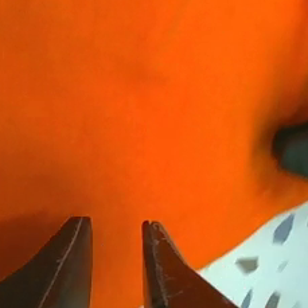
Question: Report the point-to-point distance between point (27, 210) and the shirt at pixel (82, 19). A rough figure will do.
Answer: Straight line: 0.06 metres.

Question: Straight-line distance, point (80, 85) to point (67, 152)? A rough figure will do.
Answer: 0.02 metres

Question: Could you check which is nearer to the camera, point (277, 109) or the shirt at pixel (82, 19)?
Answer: The shirt at pixel (82, 19), I think.

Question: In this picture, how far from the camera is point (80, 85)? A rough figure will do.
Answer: The depth is 0.17 metres.

